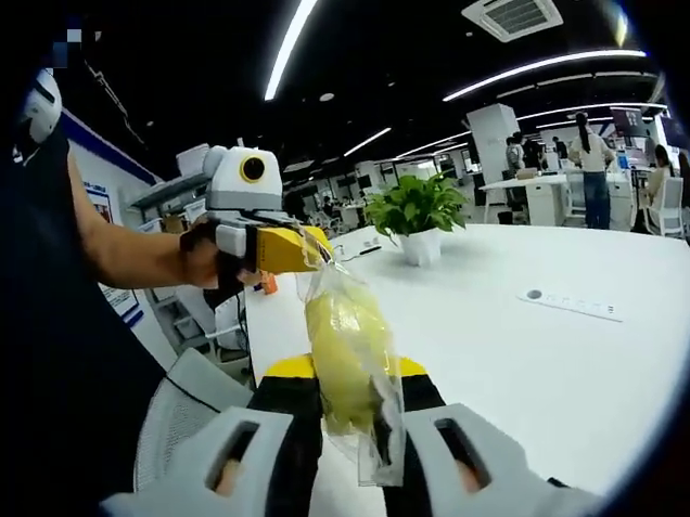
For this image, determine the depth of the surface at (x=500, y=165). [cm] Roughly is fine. 404 cm.
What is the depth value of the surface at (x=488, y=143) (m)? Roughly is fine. 4.09 m.
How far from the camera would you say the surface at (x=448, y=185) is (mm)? 698 mm.
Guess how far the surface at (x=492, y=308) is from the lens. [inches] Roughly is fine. 17 in.
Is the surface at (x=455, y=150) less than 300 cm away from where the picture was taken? No.
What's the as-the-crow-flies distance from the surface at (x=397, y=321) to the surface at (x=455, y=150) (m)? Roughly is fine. 5.97 m.
